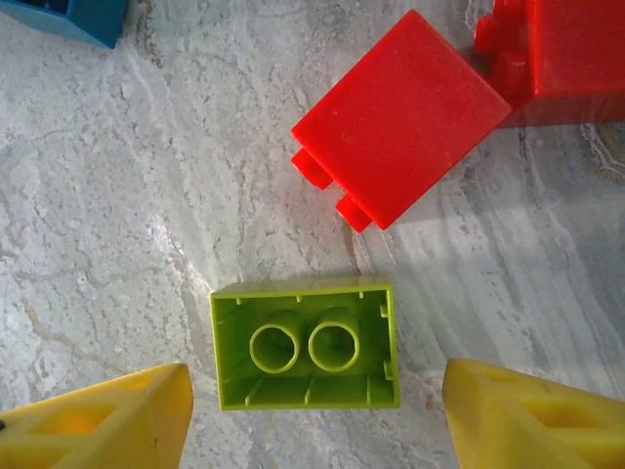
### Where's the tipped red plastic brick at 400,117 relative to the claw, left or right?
The tipped red plastic brick at 400,117? right.

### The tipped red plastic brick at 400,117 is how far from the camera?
The tipped red plastic brick at 400,117 sits about 0.084 m away.

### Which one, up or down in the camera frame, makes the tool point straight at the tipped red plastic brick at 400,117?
Go up to aim at the tipped red plastic brick at 400,117.

